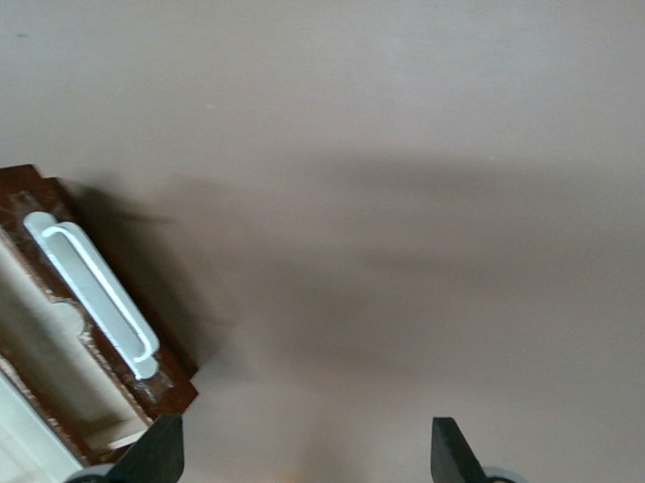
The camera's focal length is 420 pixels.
**Question:** What distance is the long white bar handle located at (99,299) from the robot's fingertips? (in mm)
**Answer:** About 380 mm.

